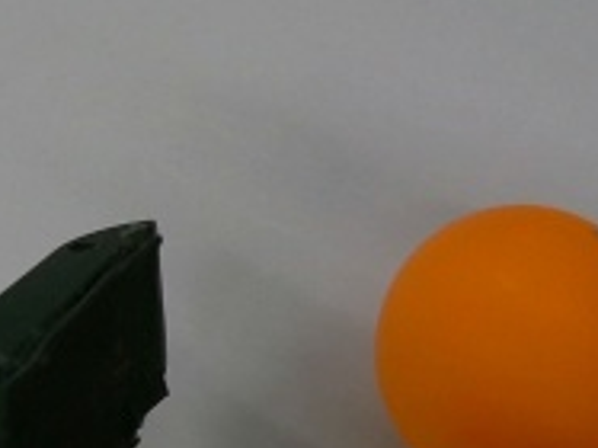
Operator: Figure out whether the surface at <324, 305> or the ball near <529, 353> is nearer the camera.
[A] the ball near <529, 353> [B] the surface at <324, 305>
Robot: A
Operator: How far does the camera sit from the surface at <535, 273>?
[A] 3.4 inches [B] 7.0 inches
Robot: A
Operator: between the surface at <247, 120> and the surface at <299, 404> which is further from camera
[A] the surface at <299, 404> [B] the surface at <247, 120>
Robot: B
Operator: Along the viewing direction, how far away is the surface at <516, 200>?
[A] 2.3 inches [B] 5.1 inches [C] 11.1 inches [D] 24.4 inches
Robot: B
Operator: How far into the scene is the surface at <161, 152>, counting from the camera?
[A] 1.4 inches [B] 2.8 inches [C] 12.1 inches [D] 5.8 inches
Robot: D
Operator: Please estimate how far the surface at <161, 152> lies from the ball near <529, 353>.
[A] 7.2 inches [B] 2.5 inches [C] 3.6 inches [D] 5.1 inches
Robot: C
